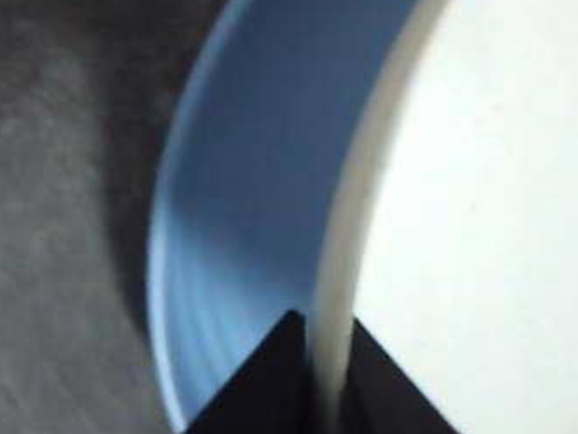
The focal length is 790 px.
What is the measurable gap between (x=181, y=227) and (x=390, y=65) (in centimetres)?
10.0

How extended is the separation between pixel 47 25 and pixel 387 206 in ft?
0.291

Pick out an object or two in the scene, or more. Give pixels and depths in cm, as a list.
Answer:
- blue plate (256, 178): 19.2 cm

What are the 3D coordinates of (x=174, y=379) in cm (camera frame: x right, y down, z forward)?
(-2.6, 3.7, 19.0)

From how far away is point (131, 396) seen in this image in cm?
19.9

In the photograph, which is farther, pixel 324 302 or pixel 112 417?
pixel 112 417

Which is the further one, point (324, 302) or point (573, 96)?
point (573, 96)

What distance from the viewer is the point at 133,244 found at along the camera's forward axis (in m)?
0.189

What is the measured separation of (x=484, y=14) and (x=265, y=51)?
0.074 metres

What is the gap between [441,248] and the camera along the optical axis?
13.1 cm

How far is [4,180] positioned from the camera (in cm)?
17.1

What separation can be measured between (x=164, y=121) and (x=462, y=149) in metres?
0.080

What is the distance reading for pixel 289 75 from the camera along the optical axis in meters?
0.190

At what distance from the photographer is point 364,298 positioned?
122 millimetres

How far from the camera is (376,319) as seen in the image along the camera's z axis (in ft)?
0.411

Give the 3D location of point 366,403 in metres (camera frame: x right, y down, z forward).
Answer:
(0.009, 0.022, 0.094)

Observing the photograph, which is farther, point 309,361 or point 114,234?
point 114,234

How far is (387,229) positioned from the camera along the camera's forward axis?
0.122 m
